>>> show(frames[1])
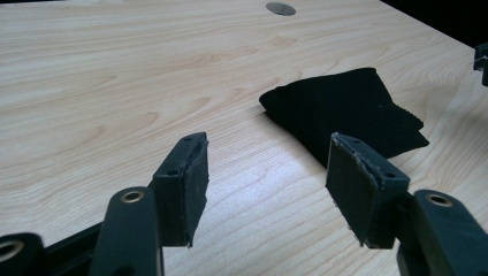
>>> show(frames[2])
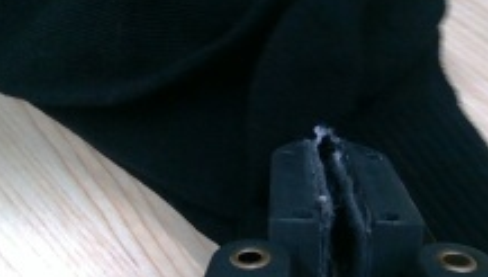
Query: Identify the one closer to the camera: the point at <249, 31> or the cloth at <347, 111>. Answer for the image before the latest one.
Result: cloth at <347, 111>
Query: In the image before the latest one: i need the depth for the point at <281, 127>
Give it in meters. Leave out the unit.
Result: 0.225
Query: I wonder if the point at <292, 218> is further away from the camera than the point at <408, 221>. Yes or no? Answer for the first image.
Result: Yes
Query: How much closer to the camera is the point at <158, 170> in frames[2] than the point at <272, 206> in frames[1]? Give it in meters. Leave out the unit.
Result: 0.055
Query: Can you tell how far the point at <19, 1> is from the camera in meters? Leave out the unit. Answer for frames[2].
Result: 0.105
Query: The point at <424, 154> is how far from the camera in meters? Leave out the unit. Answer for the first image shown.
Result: 0.229
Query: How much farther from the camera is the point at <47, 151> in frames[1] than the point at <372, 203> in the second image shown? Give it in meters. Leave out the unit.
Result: 0.102
